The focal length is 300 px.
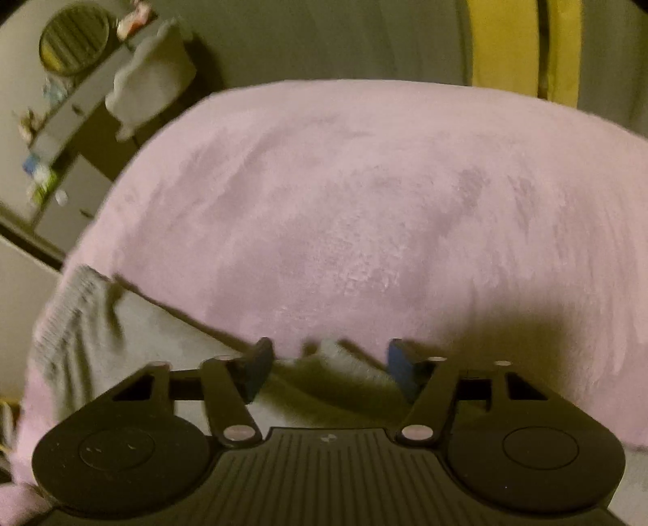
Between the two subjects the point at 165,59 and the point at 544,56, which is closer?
the point at 544,56

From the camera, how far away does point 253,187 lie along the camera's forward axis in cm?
24.9

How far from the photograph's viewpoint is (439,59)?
0.747m

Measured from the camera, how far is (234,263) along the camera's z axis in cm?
22.1

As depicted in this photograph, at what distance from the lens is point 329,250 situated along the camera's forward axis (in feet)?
0.618

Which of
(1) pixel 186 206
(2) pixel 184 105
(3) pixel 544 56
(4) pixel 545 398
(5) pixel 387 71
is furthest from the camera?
(2) pixel 184 105

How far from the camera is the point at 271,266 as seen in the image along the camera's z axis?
0.679 ft

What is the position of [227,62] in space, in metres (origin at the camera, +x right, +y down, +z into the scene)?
(-0.493, -1.006, 1.130)

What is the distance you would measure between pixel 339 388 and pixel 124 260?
0.288m

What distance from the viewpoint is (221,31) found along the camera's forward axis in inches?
37.82

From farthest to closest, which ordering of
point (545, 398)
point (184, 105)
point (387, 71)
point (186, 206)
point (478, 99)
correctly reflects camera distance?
point (184, 105) > point (387, 71) > point (186, 206) > point (478, 99) > point (545, 398)

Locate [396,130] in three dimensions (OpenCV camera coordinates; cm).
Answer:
(5.1, -11.0, 21.3)

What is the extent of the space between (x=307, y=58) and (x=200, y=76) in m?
0.735

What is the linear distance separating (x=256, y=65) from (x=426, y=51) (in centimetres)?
76.5

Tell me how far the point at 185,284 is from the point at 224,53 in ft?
4.586

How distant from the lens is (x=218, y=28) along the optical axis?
0.948m

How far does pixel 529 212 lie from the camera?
145 millimetres

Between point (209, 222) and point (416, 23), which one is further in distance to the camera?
point (416, 23)

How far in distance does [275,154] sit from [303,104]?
0.241 ft

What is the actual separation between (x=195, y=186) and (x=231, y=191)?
0.059 metres

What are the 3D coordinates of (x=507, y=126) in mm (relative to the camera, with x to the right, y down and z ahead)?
(133, -109, 178)

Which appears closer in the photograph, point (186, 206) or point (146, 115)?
point (186, 206)

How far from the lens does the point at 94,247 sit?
32.4 cm
